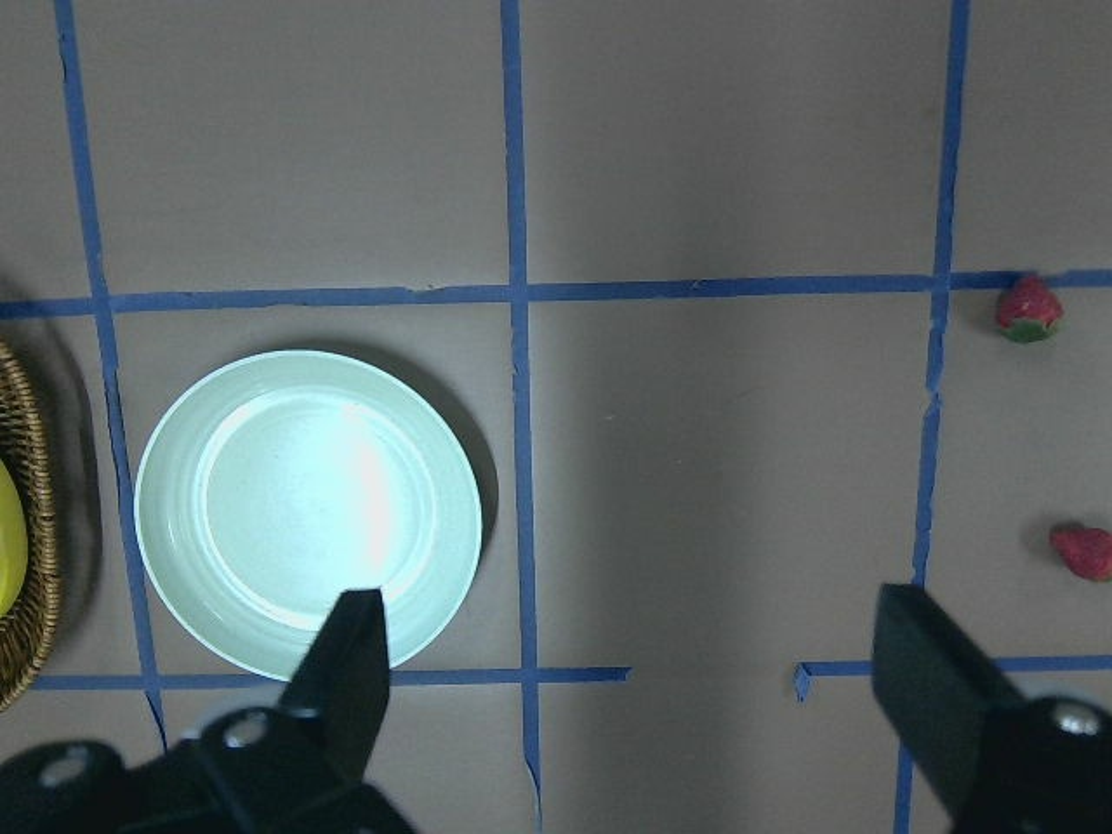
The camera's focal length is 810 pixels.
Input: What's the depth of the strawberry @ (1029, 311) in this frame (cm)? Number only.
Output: 43.3
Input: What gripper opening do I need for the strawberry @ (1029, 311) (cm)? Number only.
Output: 3.1
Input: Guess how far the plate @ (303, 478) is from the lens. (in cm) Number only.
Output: 47.5
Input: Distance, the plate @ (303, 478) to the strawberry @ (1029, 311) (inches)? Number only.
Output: 16.3
